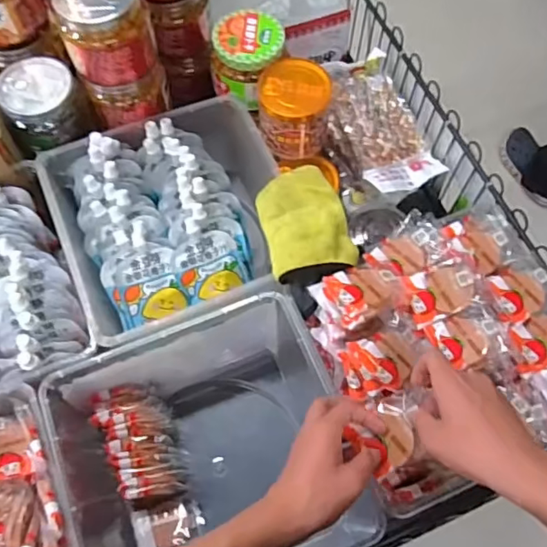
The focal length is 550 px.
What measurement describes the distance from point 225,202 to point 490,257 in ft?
1.16

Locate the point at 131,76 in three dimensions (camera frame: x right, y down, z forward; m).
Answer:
(-0.181, -0.251, 0.713)

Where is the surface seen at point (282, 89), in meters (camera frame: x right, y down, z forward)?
(0.013, -0.243, 0.734)

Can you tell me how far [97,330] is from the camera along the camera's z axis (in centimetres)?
64.5

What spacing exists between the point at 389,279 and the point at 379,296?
2.8 cm

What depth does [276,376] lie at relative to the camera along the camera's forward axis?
0.74 metres

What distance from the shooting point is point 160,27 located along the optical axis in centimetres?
81.3

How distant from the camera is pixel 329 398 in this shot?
1.759 ft

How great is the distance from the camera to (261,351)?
29.34 inches

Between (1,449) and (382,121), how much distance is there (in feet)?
2.14

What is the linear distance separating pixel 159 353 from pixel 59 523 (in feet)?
0.68

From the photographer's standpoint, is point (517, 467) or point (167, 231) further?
point (167, 231)

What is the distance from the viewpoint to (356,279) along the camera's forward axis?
0.62 m

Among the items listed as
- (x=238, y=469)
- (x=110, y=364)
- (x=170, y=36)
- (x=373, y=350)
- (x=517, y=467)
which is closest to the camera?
(x=517, y=467)

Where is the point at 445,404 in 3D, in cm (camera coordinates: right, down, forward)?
(14.6, 11.1, 46.0)

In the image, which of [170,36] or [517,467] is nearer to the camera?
[517,467]

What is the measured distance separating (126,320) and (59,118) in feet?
0.92

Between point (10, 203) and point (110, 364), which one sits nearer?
point (110, 364)

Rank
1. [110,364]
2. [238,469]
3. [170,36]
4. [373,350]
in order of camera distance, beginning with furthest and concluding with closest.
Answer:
[170,36], [238,469], [110,364], [373,350]

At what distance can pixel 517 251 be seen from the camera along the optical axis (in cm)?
66.6

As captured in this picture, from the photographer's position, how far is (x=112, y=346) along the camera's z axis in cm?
63.8

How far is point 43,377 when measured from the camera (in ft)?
2.05

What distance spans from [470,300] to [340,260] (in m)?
0.15
